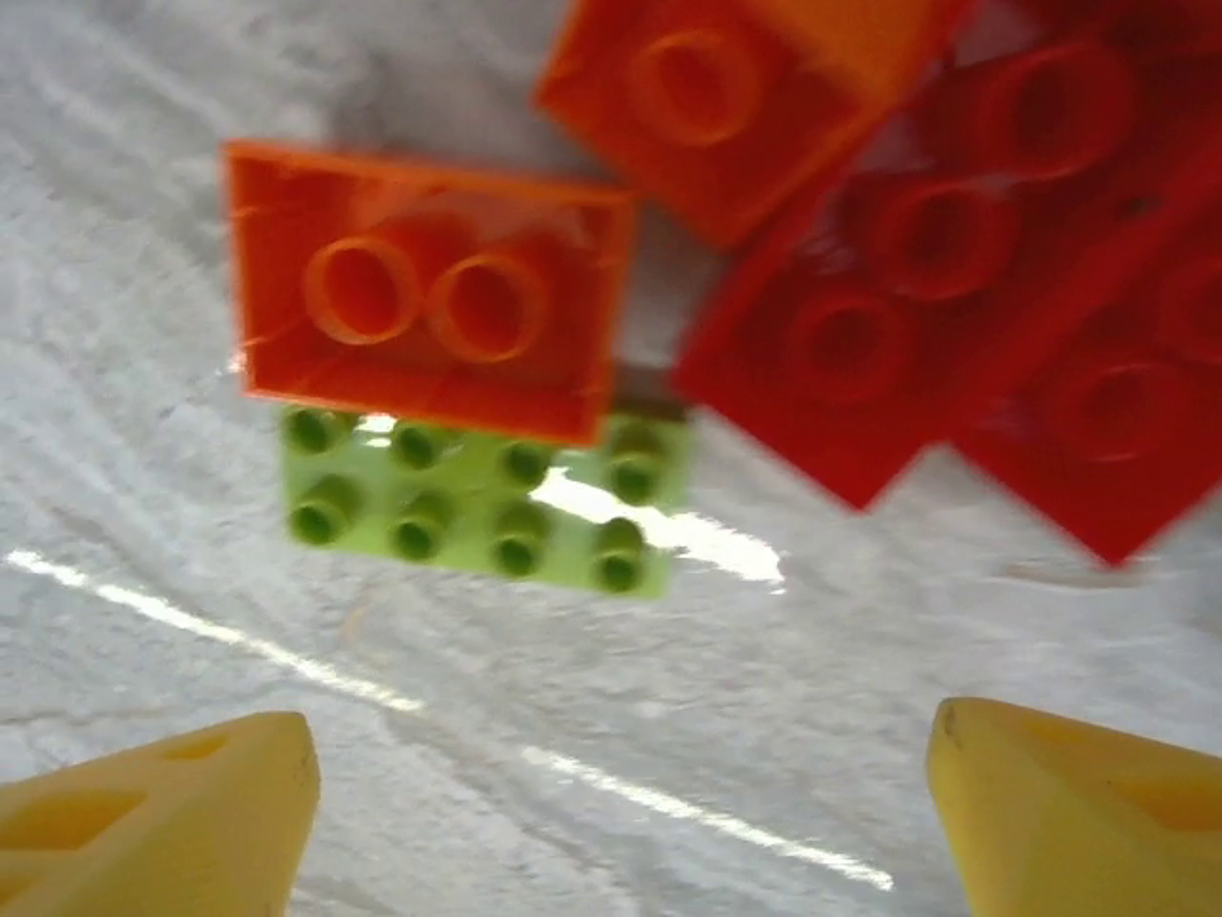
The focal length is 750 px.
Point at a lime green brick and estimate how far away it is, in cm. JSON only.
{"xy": [487, 505], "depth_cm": 11.4}
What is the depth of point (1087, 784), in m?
0.067
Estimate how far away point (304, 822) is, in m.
0.092
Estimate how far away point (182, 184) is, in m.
0.110
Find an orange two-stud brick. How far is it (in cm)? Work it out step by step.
Pixel: (430, 295)
Opposite edges: (234, 268), (616, 320)
Apparent size = √((616 − 234)² + (320 − 268)²) = 386 px
Actual size ≈ 4.7 cm
Distance from the camera = focal length × actual size / apparent size = 750 × 4.7 / 386 = 9.1 cm
